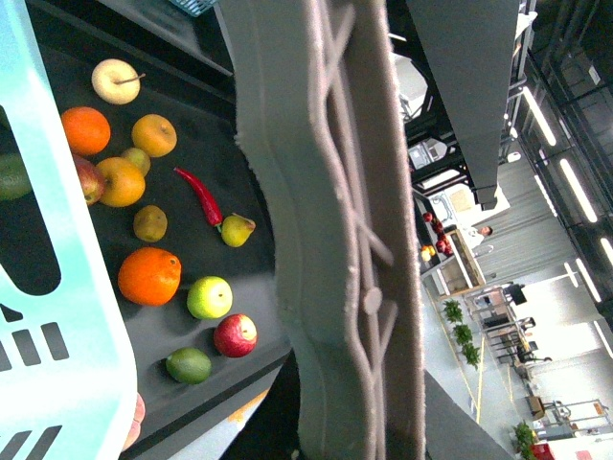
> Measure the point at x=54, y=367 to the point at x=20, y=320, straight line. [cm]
Roughly 3.4 centimetres in a straight line.
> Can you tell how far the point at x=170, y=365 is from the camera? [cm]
Looks like 60.4 centimetres.
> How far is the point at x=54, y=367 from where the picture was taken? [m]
Somewhere near 0.208 metres.
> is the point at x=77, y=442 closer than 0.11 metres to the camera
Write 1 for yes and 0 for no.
0
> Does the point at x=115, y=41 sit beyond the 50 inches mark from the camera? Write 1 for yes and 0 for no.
0
